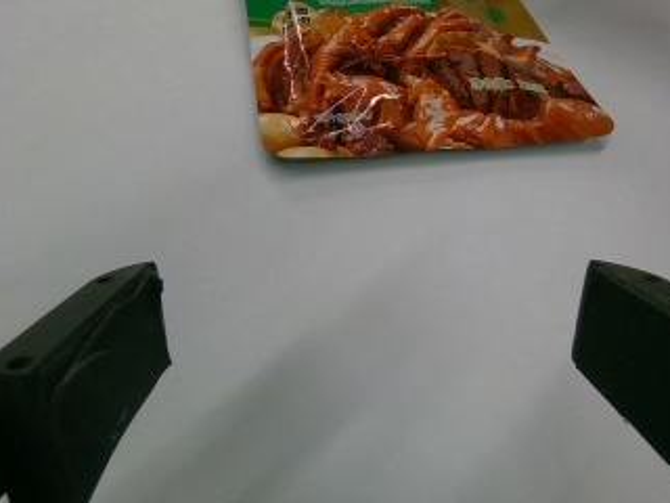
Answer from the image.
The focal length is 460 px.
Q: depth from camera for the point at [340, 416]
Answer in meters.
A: Approx. 0.144 meters
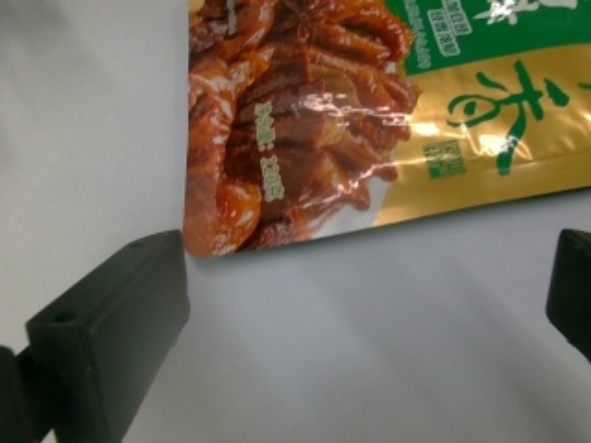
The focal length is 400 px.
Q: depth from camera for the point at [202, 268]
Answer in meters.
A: Approx. 0.160 meters
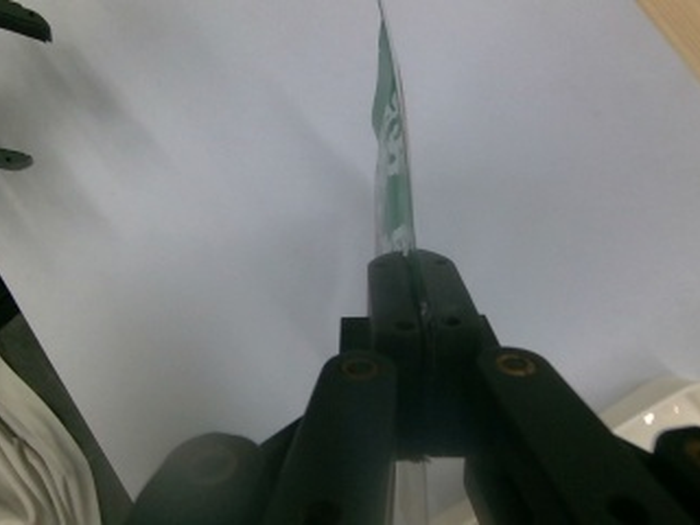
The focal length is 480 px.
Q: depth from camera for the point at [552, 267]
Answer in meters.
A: Approx. 0.316 meters
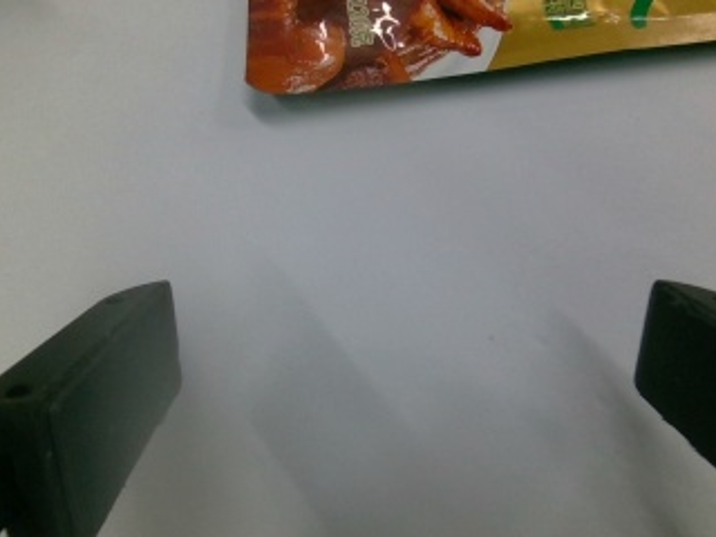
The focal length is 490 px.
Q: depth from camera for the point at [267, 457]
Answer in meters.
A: Approx. 0.109 meters
